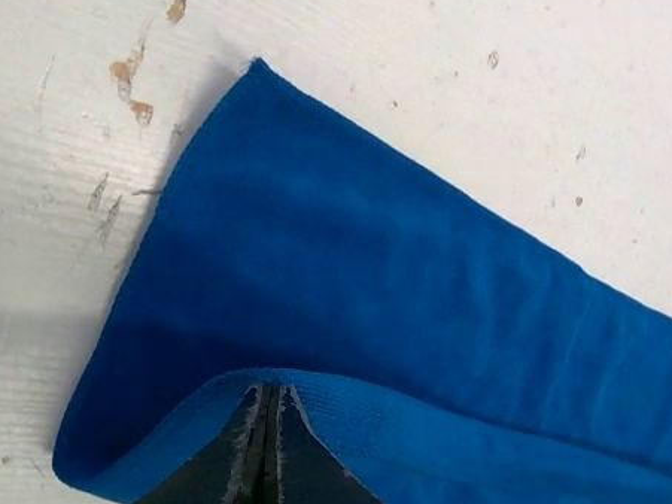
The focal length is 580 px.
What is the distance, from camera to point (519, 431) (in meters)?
0.347

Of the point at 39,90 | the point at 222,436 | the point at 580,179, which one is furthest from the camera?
the point at 580,179

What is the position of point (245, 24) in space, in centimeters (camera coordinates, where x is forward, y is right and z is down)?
(22.5, -3.5, -8.6)

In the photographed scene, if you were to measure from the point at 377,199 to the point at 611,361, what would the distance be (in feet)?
0.770

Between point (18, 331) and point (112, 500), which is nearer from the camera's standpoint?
point (18, 331)

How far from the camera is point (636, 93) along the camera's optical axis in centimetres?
37.5

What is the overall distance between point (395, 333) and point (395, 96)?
11.1 cm

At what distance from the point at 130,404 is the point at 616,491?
33.6 centimetres

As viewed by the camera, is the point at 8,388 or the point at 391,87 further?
the point at 391,87

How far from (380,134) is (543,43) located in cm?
11.9

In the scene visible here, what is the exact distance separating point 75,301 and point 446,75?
7.71 inches

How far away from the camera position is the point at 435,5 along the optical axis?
277mm

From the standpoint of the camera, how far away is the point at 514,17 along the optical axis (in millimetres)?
306

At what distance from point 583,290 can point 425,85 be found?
0.575 ft

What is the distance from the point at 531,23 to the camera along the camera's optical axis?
314 mm

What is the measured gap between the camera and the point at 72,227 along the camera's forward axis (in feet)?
0.646

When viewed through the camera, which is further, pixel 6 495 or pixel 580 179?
pixel 580 179

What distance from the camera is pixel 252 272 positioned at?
0.779 feet

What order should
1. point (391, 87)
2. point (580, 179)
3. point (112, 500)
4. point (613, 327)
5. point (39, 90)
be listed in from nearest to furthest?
point (39, 90)
point (112, 500)
point (391, 87)
point (580, 179)
point (613, 327)

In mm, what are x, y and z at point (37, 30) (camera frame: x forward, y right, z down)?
(185, -96, -71)

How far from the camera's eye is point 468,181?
11.87 inches

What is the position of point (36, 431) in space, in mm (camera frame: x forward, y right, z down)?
(196, -107, 64)

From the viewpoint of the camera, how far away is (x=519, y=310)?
0.335 m
